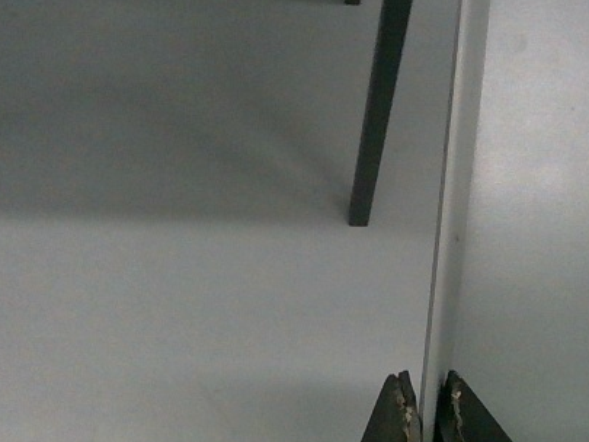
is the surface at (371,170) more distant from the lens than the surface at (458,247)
yes
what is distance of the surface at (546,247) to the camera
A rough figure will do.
around 10 cm
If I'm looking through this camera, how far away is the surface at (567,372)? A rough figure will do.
around 10 cm
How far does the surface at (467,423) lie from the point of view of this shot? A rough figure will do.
around 8 cm
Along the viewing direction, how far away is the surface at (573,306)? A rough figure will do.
around 10 cm
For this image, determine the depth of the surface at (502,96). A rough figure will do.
around 10 cm
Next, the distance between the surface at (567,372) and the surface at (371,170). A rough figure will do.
around 88 cm
